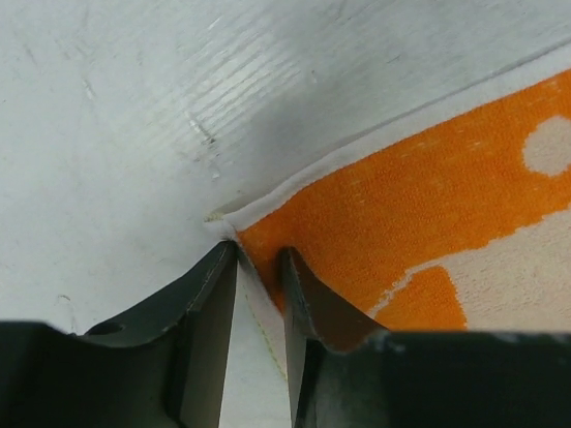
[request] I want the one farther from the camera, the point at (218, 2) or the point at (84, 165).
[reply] point at (84, 165)
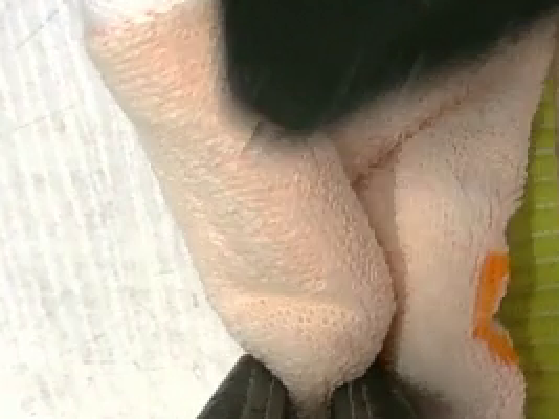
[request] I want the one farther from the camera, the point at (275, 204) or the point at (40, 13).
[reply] point at (40, 13)
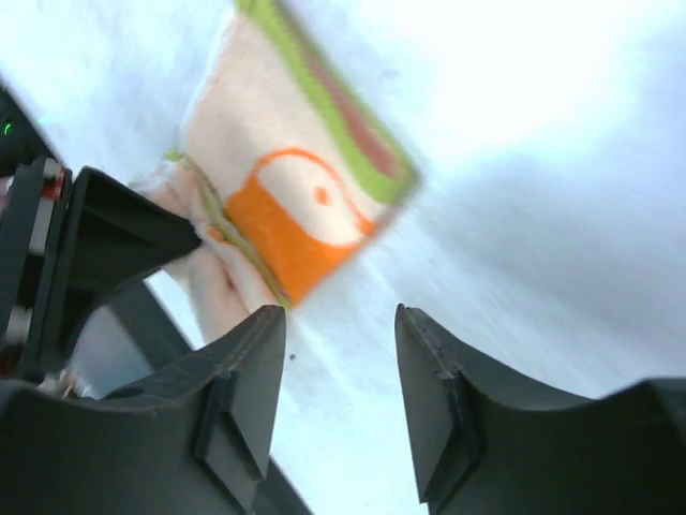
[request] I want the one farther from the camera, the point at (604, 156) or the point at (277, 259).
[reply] point at (277, 259)
